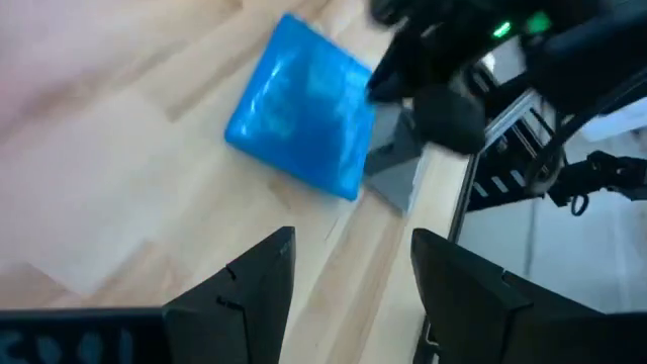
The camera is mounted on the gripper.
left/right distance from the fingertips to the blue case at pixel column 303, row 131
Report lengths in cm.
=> left by 3 cm
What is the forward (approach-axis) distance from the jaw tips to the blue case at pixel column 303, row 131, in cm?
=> 22 cm
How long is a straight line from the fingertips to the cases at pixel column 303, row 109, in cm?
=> 23 cm
